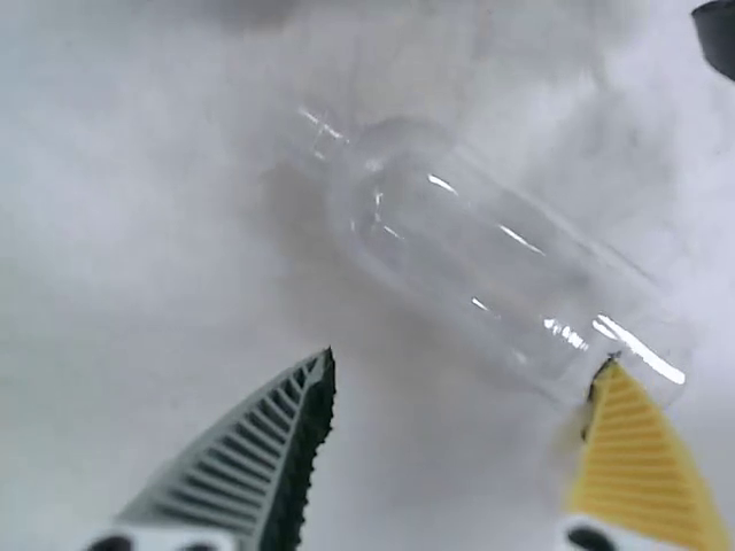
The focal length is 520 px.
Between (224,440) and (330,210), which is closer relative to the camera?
(224,440)

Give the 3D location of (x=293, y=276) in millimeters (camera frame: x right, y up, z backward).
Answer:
(-23, 0, -153)

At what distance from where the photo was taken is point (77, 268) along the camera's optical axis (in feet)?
0.50

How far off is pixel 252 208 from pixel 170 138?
30mm

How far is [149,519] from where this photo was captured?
0.08m

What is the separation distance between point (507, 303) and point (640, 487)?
0.08 meters

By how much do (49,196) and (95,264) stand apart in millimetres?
22

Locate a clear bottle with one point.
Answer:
(493,264)

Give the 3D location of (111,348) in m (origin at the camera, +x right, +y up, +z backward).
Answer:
(-0.078, -0.021, -0.155)

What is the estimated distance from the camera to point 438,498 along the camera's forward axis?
0.17m

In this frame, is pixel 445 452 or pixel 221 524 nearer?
pixel 221 524

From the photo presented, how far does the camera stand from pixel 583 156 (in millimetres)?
160

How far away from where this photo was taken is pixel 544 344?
0.542ft

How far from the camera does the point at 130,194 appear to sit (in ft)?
0.49

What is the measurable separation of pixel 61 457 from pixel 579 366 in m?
0.16

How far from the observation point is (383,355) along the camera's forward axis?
160mm

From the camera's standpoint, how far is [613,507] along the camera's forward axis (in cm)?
8.0
